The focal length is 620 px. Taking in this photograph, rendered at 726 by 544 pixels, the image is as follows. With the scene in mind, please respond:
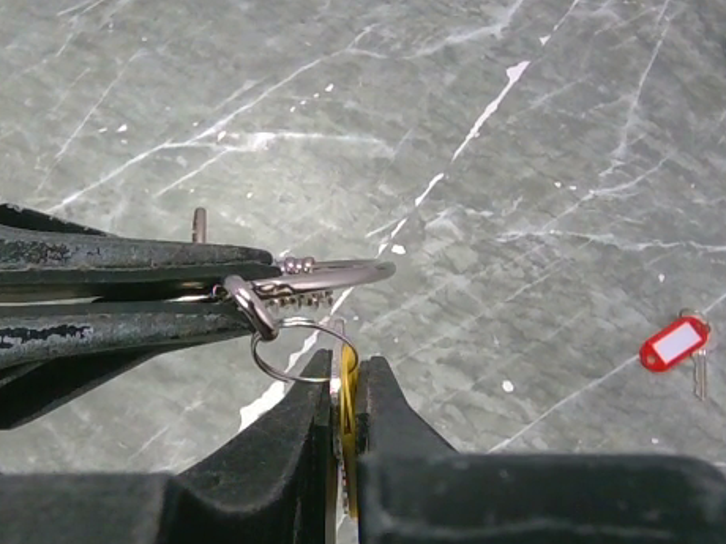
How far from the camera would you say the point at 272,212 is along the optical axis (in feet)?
1.362

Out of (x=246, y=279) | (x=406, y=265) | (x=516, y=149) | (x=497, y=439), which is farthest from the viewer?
(x=516, y=149)

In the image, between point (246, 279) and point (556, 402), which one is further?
point (556, 402)

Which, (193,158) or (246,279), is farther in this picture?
(193,158)

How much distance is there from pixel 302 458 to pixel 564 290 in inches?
13.87

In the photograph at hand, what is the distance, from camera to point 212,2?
46.1cm

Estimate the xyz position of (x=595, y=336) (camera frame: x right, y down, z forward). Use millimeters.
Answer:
(151, 42, 397)

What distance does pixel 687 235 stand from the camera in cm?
42.0

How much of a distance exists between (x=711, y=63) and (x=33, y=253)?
1.642 ft

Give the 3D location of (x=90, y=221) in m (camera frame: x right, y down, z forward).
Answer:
(-0.178, -0.033, 0.410)

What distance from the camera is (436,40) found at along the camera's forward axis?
0.458m

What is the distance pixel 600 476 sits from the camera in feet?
0.108

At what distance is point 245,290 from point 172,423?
0.289m

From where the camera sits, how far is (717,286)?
41.0cm

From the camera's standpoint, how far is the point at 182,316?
0.364 feet

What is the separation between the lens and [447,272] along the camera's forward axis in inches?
16.01

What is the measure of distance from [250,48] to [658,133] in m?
0.300

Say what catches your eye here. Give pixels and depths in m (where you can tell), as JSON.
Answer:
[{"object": "smaller silver ring", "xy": [295, 347]}, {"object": "keyring", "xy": [338, 275]}, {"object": "yellow-headed key", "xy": [346, 385], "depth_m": 0.118}]
